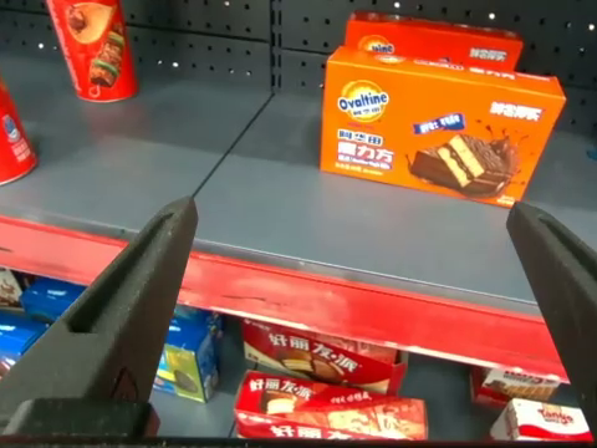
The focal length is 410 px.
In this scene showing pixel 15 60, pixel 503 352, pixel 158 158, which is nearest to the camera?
pixel 503 352

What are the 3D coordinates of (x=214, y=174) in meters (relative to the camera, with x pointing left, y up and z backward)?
(0.072, 0.043, -0.358)

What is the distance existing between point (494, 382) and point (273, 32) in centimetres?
54.4

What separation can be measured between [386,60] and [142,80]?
327mm

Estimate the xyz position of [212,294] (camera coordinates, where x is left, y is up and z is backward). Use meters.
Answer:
(0.063, -0.052, -0.304)

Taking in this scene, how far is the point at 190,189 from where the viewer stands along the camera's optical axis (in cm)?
34.3

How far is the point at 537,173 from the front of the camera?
369 millimetres

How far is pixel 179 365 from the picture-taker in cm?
58.3

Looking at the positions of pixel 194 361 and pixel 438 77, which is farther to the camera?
pixel 194 361

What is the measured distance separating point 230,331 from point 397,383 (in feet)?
0.964

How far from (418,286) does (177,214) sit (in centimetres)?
19.5

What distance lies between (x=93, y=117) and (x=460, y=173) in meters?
0.366

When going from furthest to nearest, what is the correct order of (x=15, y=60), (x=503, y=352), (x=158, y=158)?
(x=15, y=60), (x=158, y=158), (x=503, y=352)

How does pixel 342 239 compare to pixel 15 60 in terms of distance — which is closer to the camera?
pixel 342 239

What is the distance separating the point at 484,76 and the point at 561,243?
0.789 feet

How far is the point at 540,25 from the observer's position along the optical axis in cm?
40.8

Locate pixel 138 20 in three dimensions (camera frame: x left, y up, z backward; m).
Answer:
(0.195, 0.249, -0.506)

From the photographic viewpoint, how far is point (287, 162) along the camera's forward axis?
14.67 inches

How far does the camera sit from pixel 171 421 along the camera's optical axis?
0.623 m

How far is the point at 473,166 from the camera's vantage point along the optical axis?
32.2 centimetres

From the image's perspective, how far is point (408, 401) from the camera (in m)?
0.491

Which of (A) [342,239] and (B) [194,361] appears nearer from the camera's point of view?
(A) [342,239]

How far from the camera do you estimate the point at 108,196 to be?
0.338m
